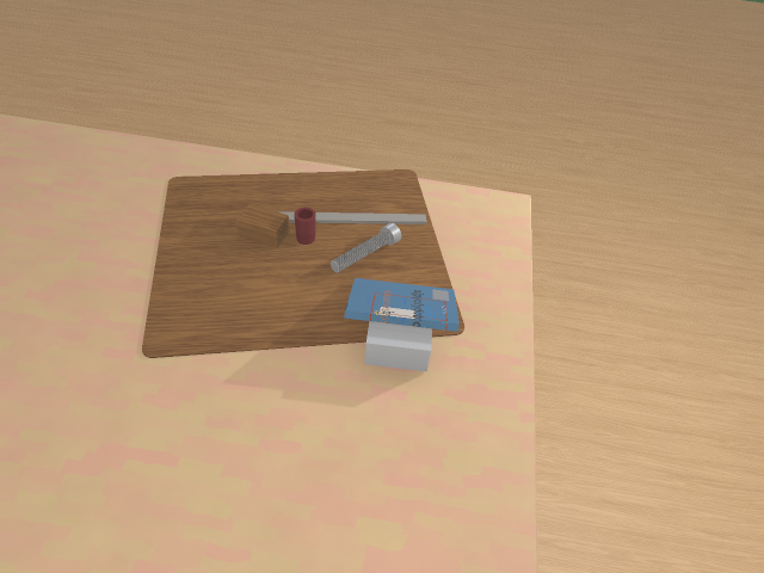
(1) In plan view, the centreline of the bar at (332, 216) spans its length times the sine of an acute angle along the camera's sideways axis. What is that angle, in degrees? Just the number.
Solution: 83
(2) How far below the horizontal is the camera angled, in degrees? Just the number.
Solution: 46
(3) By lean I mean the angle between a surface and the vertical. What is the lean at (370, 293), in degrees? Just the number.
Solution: 65
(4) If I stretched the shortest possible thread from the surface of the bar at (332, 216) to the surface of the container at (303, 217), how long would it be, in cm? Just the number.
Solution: 2
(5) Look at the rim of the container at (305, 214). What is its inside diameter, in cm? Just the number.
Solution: 2
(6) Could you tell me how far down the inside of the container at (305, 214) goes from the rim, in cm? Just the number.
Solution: 5
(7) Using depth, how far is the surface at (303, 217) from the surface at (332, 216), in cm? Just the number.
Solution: 6
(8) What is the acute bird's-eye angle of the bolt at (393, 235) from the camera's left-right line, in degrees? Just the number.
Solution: 44
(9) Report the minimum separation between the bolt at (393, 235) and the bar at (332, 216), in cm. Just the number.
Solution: 3
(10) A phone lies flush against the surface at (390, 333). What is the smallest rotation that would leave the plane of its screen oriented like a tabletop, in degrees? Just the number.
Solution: 0
